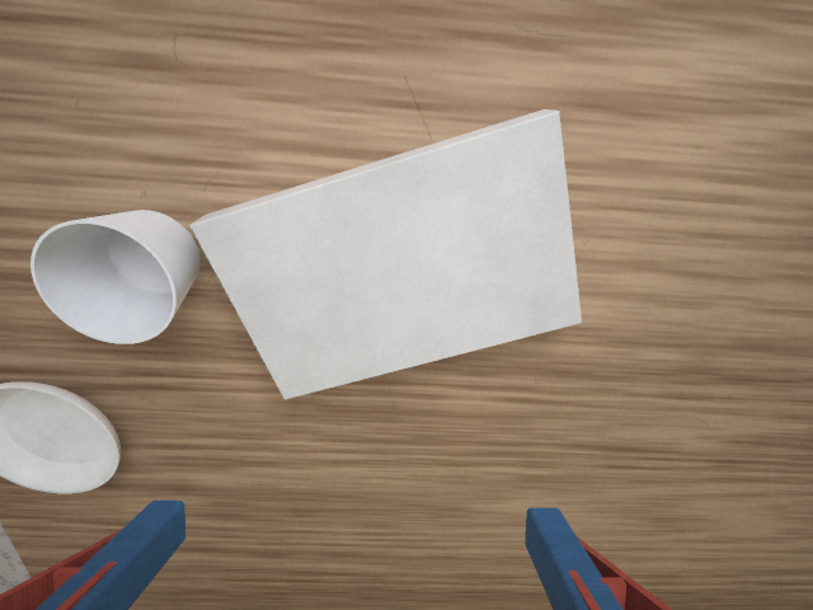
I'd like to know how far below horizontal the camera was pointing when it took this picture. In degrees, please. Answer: 63
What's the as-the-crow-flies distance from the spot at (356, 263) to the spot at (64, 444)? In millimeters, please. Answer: 233
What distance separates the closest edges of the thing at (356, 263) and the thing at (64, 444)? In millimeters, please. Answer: 109
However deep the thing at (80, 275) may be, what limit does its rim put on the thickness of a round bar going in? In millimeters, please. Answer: 55
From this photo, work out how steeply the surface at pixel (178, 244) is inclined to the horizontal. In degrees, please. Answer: 81
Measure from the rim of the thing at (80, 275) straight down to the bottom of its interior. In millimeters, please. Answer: 39
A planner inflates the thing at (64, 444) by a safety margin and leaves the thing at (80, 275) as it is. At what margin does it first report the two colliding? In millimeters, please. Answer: 76
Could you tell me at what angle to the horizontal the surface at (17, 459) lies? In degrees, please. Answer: 41
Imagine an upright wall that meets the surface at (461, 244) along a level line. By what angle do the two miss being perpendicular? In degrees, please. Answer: 0
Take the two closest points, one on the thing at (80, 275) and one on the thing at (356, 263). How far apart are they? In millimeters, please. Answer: 9
